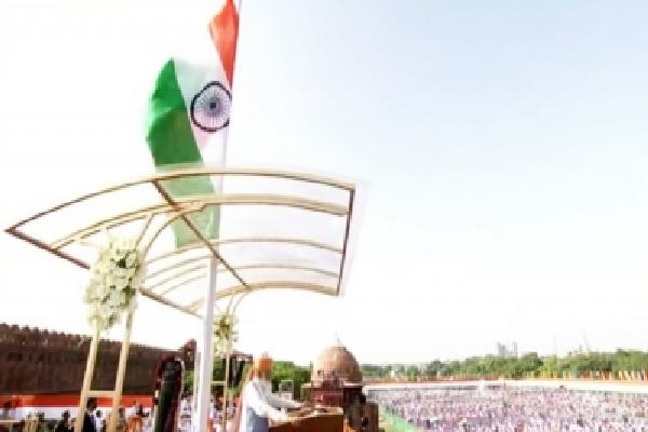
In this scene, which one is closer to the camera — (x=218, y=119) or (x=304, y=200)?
(x=304, y=200)

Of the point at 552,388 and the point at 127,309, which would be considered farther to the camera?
the point at 552,388

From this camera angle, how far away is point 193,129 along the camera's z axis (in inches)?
217

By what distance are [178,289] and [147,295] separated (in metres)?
0.88

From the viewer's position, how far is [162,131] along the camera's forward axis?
5219mm

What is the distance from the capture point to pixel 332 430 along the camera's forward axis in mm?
3809

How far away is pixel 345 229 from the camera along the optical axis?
5227 mm

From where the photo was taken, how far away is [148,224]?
3832 millimetres

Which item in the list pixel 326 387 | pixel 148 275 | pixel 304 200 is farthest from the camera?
pixel 326 387

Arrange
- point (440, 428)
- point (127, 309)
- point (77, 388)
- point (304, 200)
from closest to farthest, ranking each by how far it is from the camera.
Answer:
point (127, 309)
point (304, 200)
point (77, 388)
point (440, 428)

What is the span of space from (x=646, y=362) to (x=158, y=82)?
223 feet

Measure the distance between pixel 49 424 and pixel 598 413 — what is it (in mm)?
55448

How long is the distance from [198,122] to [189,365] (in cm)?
1882

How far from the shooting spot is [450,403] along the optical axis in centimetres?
5934

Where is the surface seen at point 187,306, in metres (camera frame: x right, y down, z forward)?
(-2.10, 1.38, 7.81)

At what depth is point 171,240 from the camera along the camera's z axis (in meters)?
5.30

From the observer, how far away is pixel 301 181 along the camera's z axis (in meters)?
4.18

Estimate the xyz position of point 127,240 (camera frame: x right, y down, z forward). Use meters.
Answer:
(-1.46, 0.18, 3.78)

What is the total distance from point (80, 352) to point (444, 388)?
62.5 metres

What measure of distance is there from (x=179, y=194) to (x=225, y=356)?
5.65 meters

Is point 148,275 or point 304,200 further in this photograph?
point 148,275

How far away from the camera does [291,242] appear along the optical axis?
6.02 metres

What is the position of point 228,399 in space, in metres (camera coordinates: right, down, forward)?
(-1.79, 3.43, 9.55)
